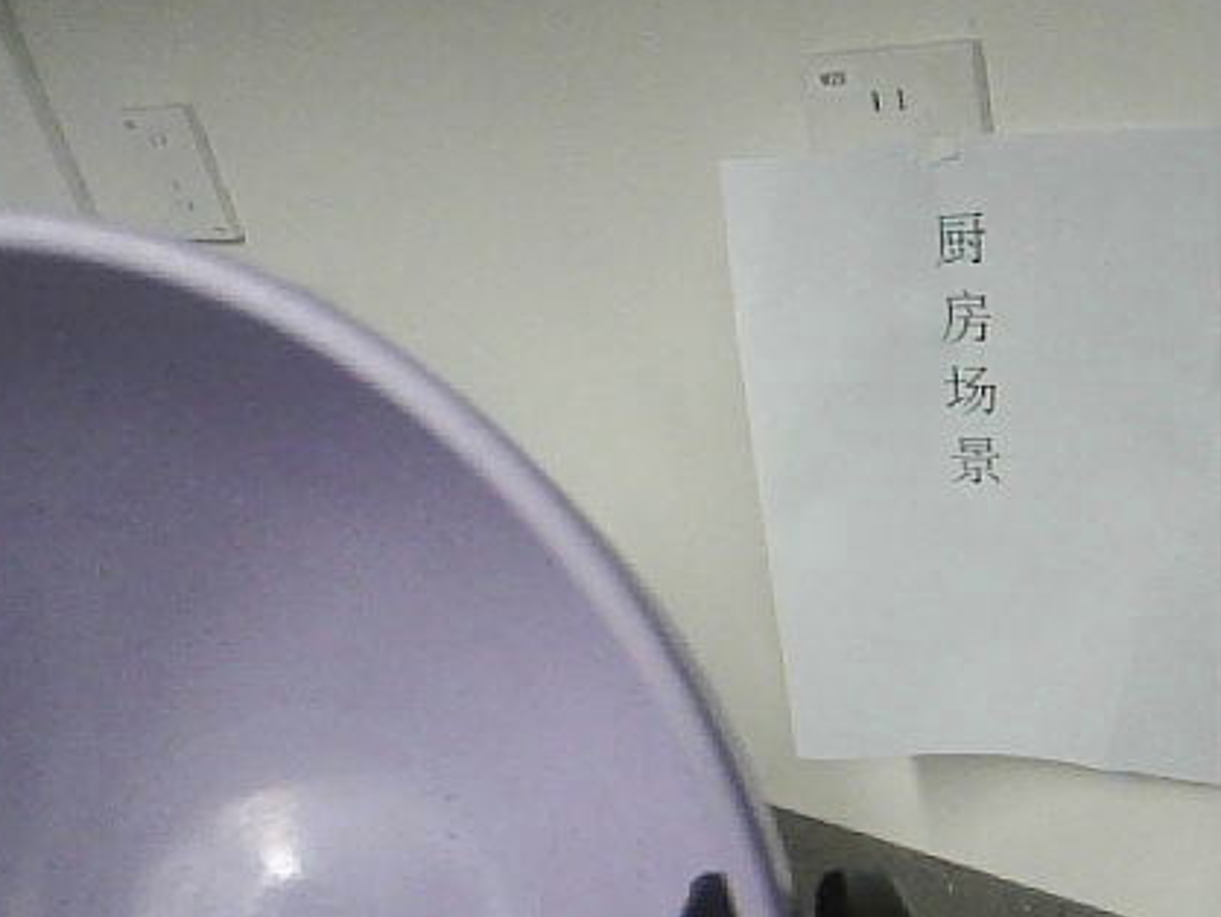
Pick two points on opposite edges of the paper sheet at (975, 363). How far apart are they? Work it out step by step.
True size ~ 29.6 cm
Edges: (971, 140), (984, 750)
Size in the image = sqrt((984 - 971)**2 + (750 - 140)**2) = 610 px
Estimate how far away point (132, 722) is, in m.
0.176
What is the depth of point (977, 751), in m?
0.733
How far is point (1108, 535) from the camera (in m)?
0.649
